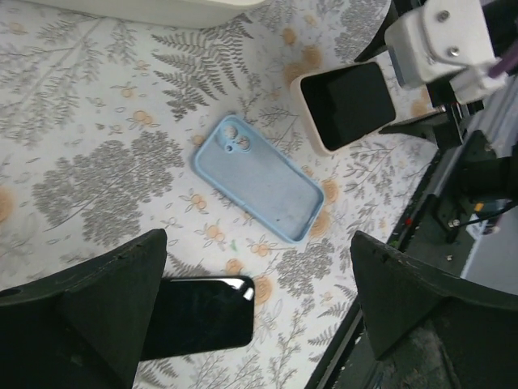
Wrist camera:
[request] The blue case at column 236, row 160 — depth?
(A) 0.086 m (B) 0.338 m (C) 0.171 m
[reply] B
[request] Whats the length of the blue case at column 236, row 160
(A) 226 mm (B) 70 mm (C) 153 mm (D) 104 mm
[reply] C
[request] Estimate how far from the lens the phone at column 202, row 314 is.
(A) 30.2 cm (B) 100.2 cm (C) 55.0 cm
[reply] A
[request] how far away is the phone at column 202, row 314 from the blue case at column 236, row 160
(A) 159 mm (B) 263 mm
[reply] A
